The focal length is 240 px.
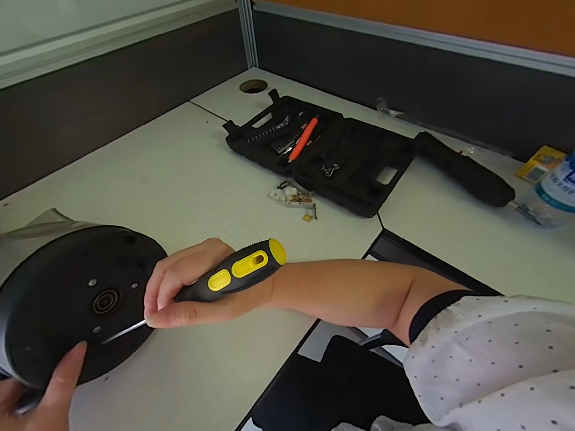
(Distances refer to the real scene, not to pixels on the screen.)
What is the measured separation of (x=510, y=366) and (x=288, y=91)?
683 millimetres

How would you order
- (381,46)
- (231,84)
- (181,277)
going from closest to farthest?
(181,277) → (381,46) → (231,84)

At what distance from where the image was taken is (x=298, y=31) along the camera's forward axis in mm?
657

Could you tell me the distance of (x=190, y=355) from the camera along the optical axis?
29.7 cm

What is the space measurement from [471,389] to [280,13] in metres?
0.825

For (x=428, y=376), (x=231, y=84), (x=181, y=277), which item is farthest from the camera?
(x=231, y=84)

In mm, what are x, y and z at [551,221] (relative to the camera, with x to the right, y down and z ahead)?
(390, 8, 358)

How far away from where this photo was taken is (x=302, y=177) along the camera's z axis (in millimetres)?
430

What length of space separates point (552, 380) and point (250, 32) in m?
0.865

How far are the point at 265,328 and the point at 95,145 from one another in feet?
2.040

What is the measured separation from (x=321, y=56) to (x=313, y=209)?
498mm

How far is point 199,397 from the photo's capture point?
0.913 ft

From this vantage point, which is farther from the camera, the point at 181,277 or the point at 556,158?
the point at 556,158

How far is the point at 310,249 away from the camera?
14.69 inches

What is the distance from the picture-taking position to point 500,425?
6.48 inches

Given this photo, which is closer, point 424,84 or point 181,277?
point 181,277

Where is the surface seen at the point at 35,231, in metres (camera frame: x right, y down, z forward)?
(-0.264, 0.016, 0.254)

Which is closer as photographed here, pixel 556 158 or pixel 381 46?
pixel 556 158

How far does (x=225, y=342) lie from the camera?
307 millimetres

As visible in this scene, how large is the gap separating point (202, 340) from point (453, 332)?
0.899 ft

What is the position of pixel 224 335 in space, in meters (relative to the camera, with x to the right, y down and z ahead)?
(-0.081, 0.154, 0.309)

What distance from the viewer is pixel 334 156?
481mm

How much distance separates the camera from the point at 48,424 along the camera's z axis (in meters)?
0.198
